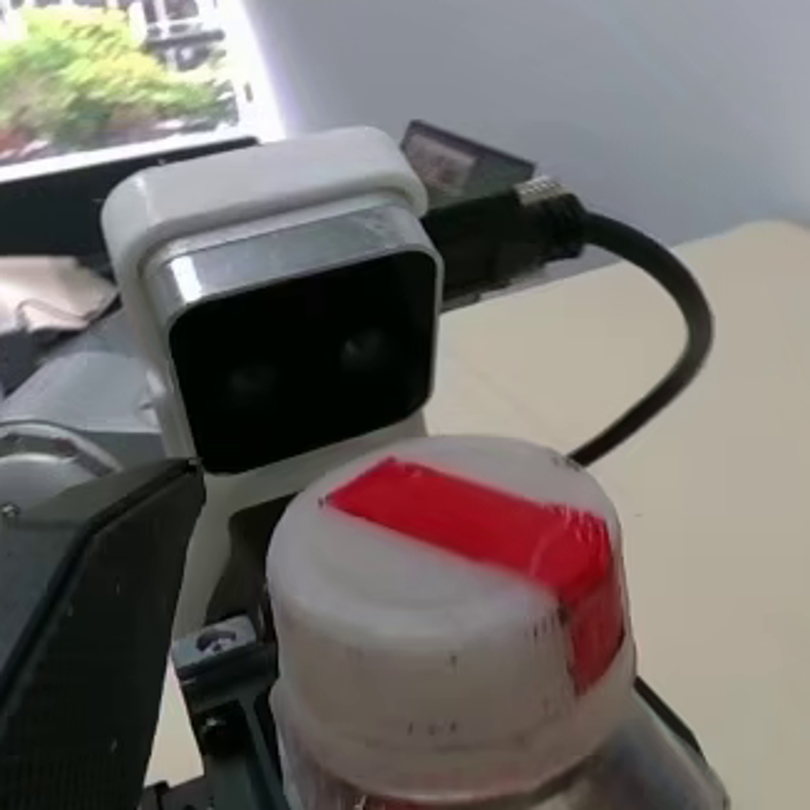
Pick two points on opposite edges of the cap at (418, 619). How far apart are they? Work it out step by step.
Actual size ~ 3.2 cm
Edges: (276, 625), (623, 611)
Size in pixels = sqrt((623 - 276)**2 + (625 - 611)**2) = 347 px
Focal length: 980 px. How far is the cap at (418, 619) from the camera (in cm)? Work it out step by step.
Distance from the camera = focal length * actual size / size in pixels = 980 * 3.2 / 347 = 9.0 cm
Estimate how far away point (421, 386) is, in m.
0.159
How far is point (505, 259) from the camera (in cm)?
17.6
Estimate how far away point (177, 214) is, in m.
0.140
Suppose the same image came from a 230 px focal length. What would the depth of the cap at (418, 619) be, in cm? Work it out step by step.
Distance from the camera = focal length * actual size / size in pixels = 230 * 3.2 / 347 = 2.1 cm
